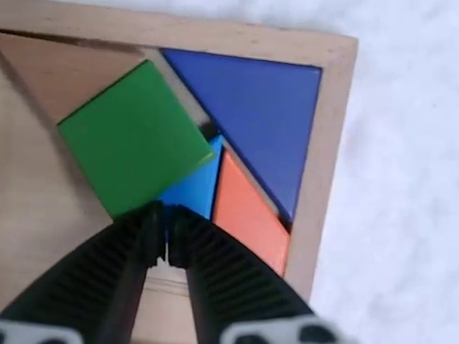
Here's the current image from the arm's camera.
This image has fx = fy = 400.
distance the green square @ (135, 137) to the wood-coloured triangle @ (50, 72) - 3.1 centimetres
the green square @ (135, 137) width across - 3.5 centimetres
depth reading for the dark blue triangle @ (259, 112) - 11.7 centimetres
